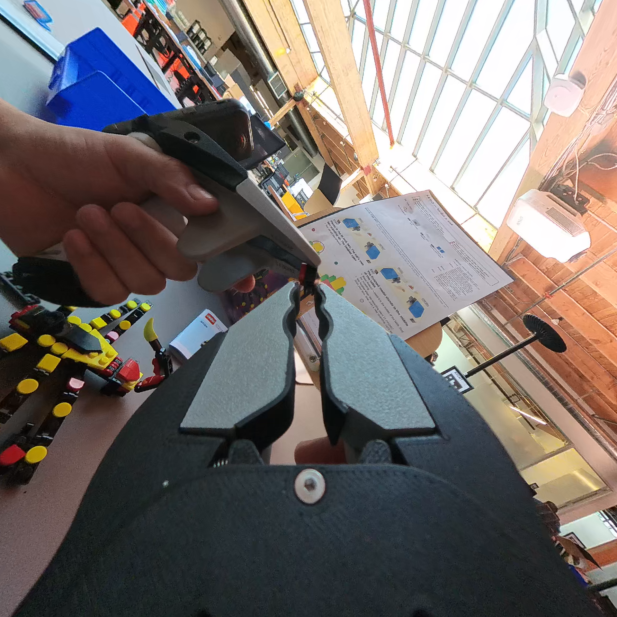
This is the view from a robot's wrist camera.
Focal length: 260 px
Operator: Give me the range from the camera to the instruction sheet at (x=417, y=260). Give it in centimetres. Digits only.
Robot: 49.8
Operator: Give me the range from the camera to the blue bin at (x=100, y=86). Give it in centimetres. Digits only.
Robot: 29.4
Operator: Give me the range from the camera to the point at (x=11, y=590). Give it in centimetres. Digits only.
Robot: 11.3
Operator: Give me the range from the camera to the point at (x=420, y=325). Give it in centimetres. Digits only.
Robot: 43.0
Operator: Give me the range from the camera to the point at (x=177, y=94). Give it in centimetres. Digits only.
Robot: 361.9
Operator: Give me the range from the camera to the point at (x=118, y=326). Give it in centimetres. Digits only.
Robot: 22.1
